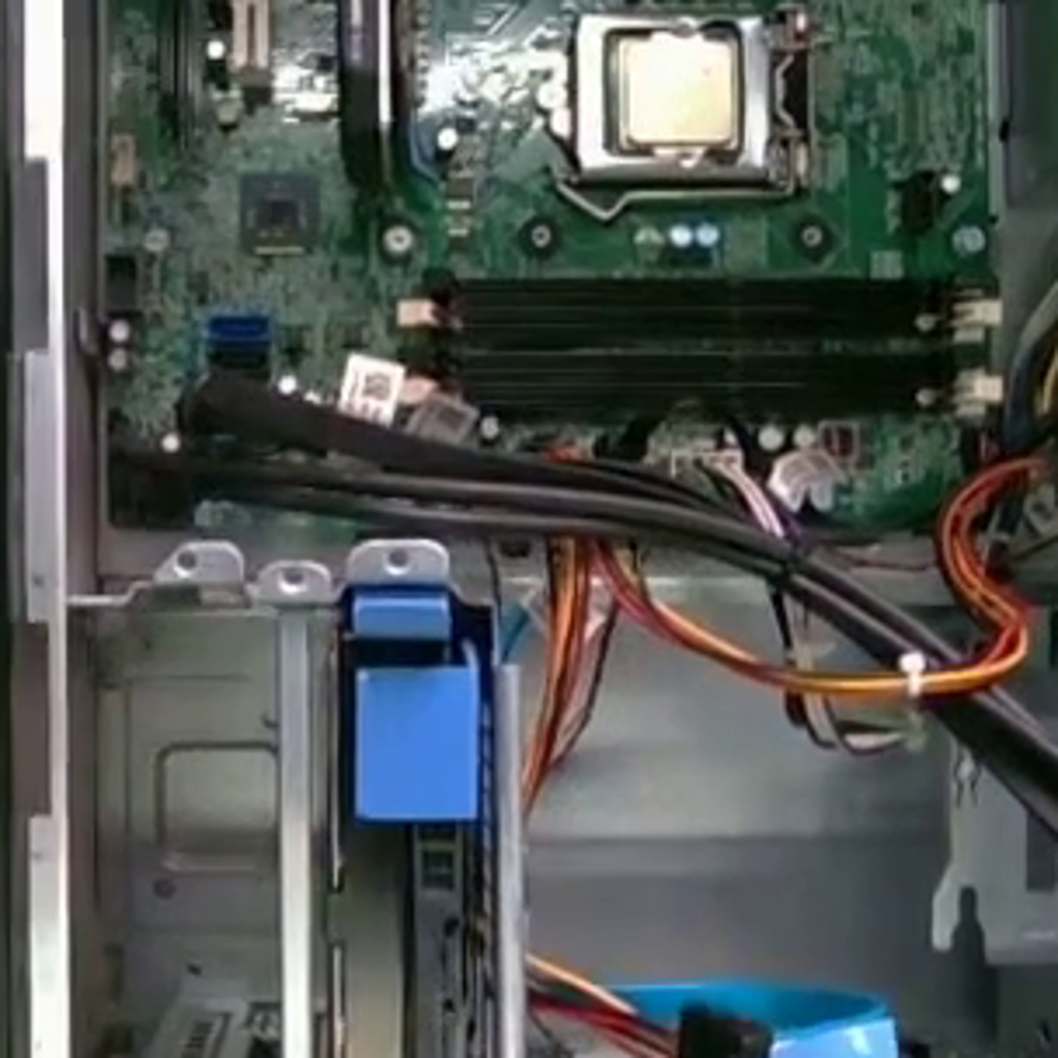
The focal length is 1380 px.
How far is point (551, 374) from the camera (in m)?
0.373
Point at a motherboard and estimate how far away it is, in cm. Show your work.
Location: (551, 109)
Edge pixels: (106, 144), (993, 144)
Size in pixels = 993 − 106 = 887 px
Physical size ≈ 24.6 cm
Depth = focal length × physical size ÷ size in pixels = 1380 × 24.6 ÷ 887 = 38.3 cm
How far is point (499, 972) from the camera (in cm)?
24.7
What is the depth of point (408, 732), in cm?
23.7
